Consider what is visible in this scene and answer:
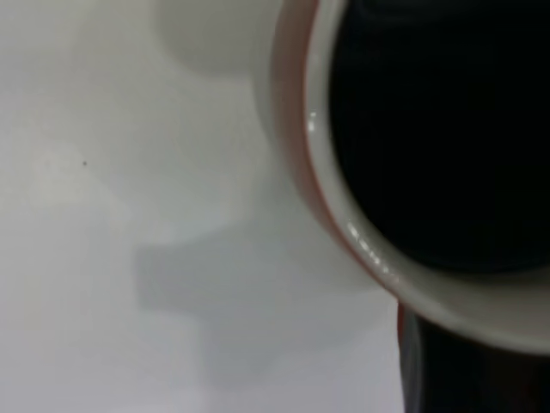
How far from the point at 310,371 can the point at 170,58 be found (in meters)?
0.119

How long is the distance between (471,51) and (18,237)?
160 millimetres

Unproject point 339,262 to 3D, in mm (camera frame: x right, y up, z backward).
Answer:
(21, -18, -184)

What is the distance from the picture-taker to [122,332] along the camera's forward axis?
19.0 centimetres

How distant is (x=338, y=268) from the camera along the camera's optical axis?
18.4 centimetres

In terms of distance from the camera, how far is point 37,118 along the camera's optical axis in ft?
0.568

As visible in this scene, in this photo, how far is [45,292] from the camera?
0.187m

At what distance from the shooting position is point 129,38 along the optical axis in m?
0.167

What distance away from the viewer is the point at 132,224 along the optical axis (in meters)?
0.181

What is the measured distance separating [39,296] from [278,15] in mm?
126

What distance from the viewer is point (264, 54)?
0.168m

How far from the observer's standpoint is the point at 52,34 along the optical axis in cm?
16.7

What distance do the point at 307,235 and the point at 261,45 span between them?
2.54 inches

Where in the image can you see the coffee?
[438,129]

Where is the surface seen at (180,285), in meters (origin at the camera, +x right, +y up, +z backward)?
(-0.036, -0.026, -0.186)

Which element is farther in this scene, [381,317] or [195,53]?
[381,317]

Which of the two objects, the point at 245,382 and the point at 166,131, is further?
the point at 245,382
